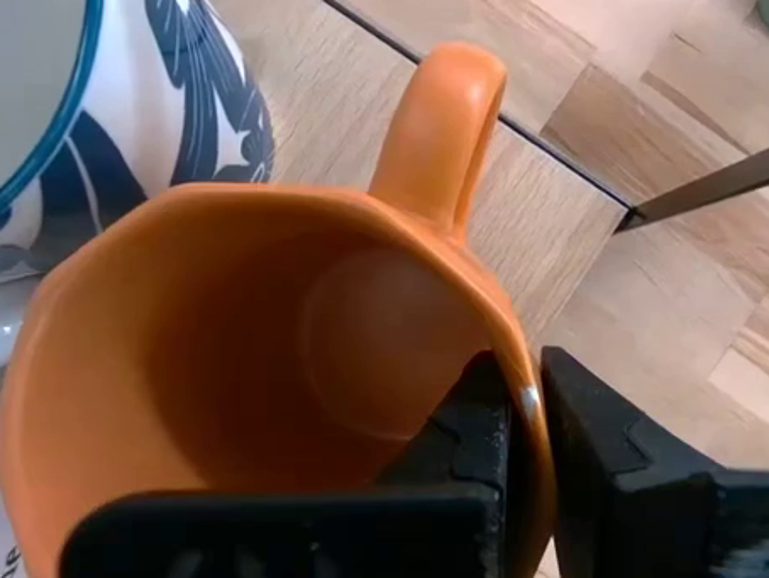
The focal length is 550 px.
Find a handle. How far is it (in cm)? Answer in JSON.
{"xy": [425, 178], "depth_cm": 9.0}
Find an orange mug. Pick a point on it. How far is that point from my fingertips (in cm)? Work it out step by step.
Where the fingertips would meet: pixel (521, 372), depth: about 10.9 cm
Orange mug: pixel (256, 331), depth: about 12.8 cm
Forward = object depth - fingertip depth = 12.8 - 10.9 = 1.9 cm
Right of the fingertips: about -6.0 cm
Down from the fingertips: about -0.6 cm
Total distance = sqrt(forward^2 + right^2 + down^2) = sqrt(1.9^2 + (-6.0)^2 + (-0.6)^2) = 6.3 cm
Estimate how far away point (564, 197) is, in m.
0.187
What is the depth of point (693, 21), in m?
0.231
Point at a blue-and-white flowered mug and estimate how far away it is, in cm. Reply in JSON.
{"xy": [90, 104], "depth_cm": 7.9}
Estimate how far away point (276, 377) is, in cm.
13.4
